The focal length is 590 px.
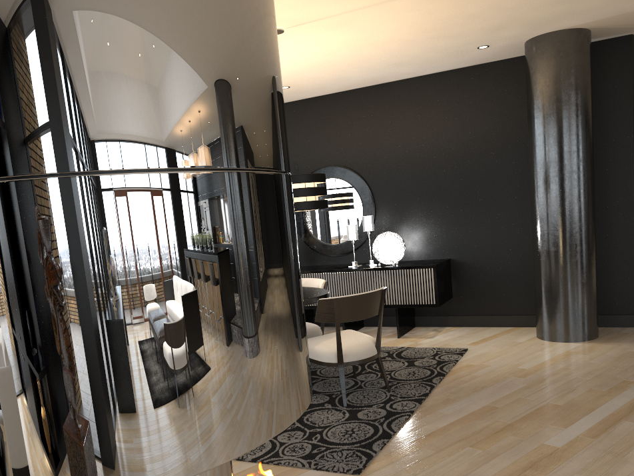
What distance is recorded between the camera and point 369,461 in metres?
3.15

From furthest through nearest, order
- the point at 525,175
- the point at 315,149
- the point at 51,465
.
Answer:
the point at 315,149 → the point at 525,175 → the point at 51,465

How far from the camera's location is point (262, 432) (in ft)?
4.10

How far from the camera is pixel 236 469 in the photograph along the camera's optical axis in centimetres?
170

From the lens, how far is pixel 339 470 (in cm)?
304

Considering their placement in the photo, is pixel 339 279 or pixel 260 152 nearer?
pixel 260 152

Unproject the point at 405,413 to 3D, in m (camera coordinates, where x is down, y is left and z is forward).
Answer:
(1.17, -0.59, 3.84)

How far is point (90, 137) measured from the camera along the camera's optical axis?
1.03 m

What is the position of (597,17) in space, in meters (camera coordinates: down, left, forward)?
(-1.77, -2.27, 4.99)

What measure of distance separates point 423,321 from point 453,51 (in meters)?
2.83

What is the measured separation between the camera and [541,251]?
548cm

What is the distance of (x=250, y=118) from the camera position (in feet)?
4.24

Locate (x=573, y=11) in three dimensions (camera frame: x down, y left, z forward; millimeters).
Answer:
(-1734, -1983, 4761)

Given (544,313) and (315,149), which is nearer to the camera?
(544,313)

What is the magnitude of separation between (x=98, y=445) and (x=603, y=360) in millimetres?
4596

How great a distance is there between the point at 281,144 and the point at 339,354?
9.46 feet

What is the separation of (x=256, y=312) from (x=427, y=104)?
18.4ft

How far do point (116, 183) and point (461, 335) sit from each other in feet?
17.9

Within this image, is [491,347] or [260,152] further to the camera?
[491,347]

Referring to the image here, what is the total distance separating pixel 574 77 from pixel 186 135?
4931mm

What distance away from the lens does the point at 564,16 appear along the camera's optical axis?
486cm

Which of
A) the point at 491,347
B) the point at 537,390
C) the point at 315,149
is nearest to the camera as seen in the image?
the point at 537,390

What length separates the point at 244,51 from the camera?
1289mm
